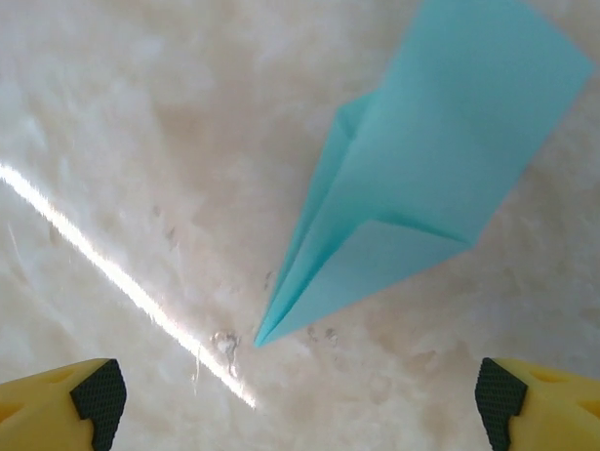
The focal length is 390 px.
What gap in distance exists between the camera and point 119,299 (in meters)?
0.198

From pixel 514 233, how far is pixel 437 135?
75 mm

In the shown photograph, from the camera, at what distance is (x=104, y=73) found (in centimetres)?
19.0

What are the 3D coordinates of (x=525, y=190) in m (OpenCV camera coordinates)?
(0.128, -0.020, 0.217)

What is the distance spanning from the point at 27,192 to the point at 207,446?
0.164 meters

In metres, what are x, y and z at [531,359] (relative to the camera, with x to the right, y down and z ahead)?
(0.138, 0.080, 0.225)

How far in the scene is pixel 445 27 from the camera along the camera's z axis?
0.650ft

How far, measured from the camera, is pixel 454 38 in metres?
0.198

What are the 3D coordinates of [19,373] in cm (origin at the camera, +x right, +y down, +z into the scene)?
(-14.6, 7.7, 19.5)

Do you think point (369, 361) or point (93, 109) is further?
point (369, 361)

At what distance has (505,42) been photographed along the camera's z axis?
0.202 m

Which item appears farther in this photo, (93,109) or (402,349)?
(402,349)

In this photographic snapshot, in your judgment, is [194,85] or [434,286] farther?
[434,286]

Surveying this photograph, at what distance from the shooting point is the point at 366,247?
20.4cm

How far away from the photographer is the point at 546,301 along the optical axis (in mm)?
223

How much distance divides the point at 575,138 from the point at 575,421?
0.208 m

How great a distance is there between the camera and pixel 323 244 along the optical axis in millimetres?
202

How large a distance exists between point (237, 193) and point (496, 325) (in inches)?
6.53

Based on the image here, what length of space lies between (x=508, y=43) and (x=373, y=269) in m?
0.139

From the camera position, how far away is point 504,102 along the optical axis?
20.5 cm

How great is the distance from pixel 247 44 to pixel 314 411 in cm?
20.1
